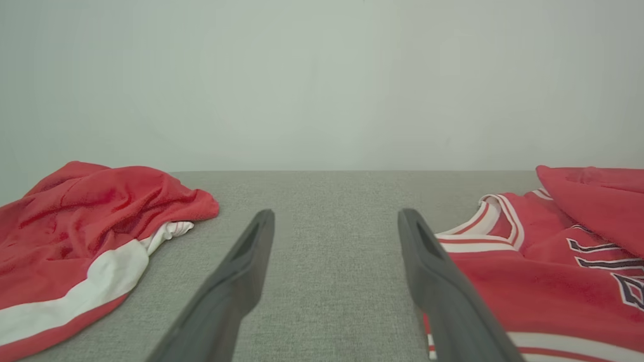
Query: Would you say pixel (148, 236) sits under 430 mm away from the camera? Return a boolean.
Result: true
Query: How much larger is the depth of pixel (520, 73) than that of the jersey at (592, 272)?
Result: 371 mm
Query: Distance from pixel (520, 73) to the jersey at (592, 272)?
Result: 491 mm
